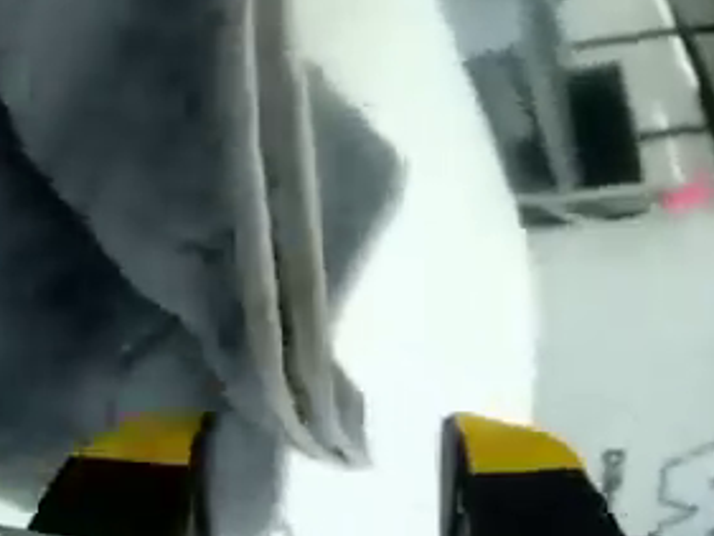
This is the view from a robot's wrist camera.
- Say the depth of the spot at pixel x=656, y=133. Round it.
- 321 centimeters
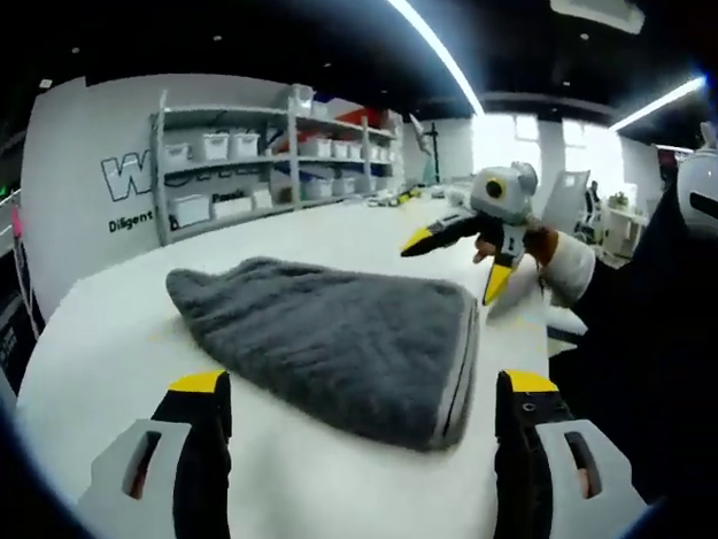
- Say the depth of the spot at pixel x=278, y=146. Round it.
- 295 centimeters
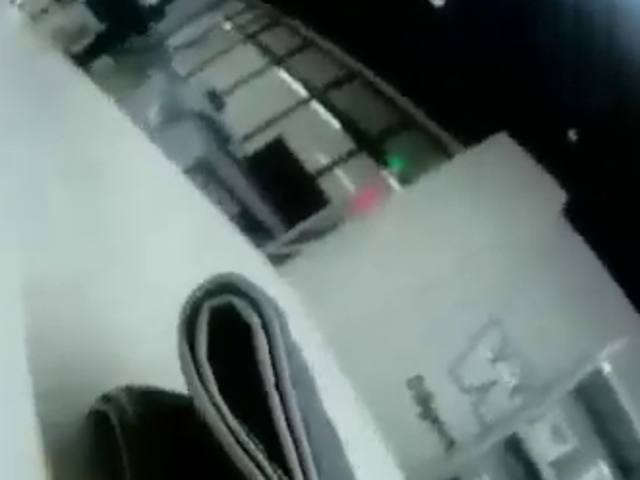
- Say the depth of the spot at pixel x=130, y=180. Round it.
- 39 centimeters
